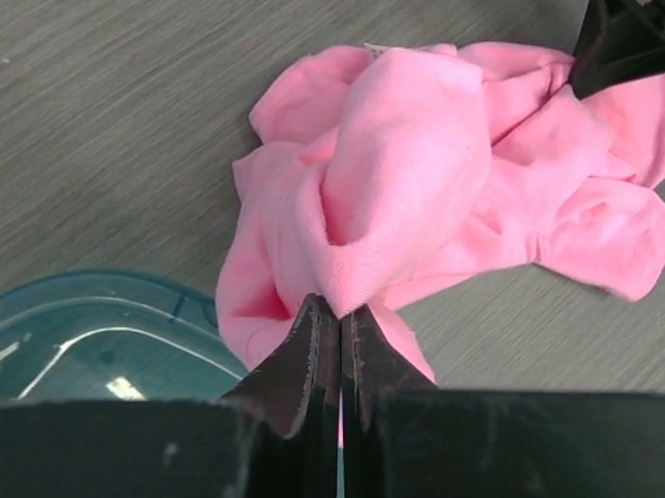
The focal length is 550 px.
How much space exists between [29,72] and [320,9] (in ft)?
0.595

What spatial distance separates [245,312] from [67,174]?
0.199 meters

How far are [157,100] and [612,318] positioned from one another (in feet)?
1.209

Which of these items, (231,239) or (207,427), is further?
(231,239)

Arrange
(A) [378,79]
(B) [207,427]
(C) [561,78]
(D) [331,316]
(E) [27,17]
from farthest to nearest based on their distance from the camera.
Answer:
(C) [561,78] → (E) [27,17] → (A) [378,79] → (D) [331,316] → (B) [207,427]

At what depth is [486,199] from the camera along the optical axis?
1.117ft

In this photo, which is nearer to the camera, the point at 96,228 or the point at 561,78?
the point at 96,228

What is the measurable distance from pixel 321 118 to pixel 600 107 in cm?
20.9

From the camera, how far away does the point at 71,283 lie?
25.1 centimetres

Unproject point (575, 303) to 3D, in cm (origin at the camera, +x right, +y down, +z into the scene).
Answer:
(18.6, 4.2, 41.1)

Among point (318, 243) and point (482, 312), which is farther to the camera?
point (482, 312)

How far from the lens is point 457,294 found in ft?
1.270

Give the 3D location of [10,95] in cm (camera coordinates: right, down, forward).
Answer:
(-18.6, -8.9, 31.6)

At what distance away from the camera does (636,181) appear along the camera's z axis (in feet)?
1.311

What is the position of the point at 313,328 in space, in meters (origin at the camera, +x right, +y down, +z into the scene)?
(-0.004, 0.017, 0.115)

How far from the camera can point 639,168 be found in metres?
0.400

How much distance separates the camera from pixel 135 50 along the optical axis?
13.03 inches

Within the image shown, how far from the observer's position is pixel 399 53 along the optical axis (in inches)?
7.04

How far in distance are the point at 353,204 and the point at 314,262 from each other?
2.1cm

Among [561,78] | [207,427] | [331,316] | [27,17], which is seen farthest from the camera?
[561,78]

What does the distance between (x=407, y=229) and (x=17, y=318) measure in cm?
19.6

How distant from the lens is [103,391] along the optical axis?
0.331m

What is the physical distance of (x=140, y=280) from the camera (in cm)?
25.8
